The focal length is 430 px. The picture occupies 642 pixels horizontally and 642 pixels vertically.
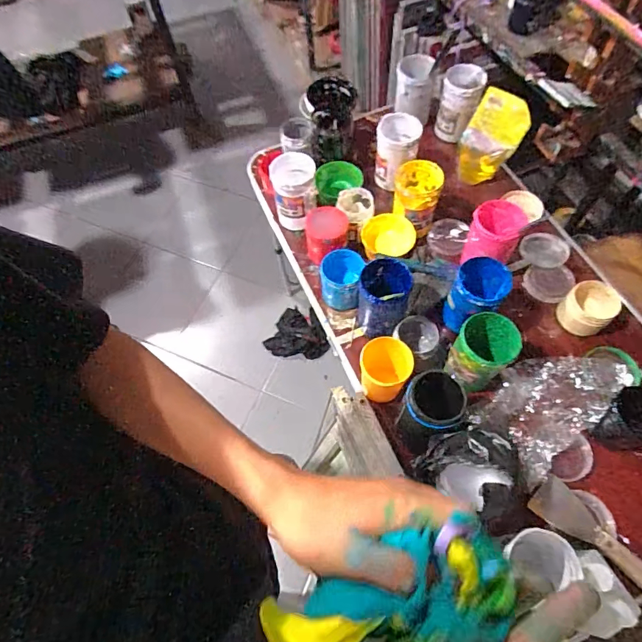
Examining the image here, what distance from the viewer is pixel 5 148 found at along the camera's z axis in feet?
6.099

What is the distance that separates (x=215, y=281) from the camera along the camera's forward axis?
1767 millimetres

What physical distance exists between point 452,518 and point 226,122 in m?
2.342

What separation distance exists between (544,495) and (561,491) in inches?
1.29

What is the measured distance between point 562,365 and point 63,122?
2.064 meters

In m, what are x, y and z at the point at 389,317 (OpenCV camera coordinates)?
(0.125, -0.006, 0.787)

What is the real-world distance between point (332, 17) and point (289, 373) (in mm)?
1666

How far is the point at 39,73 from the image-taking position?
181.0 centimetres

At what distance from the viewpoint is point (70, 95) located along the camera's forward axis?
6.034 ft

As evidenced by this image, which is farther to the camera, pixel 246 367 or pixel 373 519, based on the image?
pixel 246 367

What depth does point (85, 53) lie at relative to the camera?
7.090ft

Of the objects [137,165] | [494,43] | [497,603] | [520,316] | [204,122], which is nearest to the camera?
[497,603]

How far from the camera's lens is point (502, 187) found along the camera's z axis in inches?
41.40

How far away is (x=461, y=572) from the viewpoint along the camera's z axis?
0.237 metres

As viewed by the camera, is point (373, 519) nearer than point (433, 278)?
Yes

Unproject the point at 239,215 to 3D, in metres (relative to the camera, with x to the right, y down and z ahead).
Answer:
(-0.381, -0.492, 2.019)

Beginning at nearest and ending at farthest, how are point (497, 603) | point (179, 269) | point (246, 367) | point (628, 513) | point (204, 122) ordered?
point (497, 603) → point (628, 513) → point (246, 367) → point (179, 269) → point (204, 122)

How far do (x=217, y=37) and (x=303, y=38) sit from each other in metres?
0.457

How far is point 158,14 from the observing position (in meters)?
2.074

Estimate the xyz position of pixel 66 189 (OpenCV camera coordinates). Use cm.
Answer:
(-117.9, -61.1, 199.9)

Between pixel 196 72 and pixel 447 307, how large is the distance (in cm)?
194.8

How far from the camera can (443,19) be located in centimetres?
134.5

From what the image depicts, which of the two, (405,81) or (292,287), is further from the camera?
(292,287)
